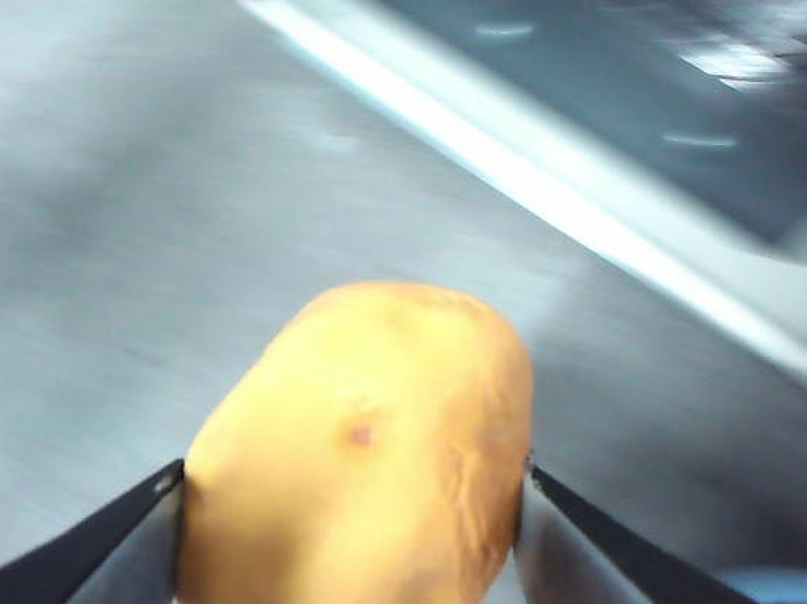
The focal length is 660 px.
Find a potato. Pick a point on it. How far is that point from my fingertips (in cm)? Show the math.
Where the fingertips would meet: pixel (348, 477), depth ≈ 13.4 cm
Potato: pixel (355, 472), depth ≈ 10.3 cm
Ahead = object depth − fingertip depth = 10.3 − 13.4 = -3.1 cm
Right of the fingertips ≈ 0.1 cm
Down from the fingertips ≈ -0.7 cm
Total distance = √(ahead² + right² + down²) = √((-3.1)² + 0.1² + (-0.7)²) = 3.2 cm
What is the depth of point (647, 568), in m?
0.090
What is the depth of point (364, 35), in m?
0.269
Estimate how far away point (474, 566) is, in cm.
10.6
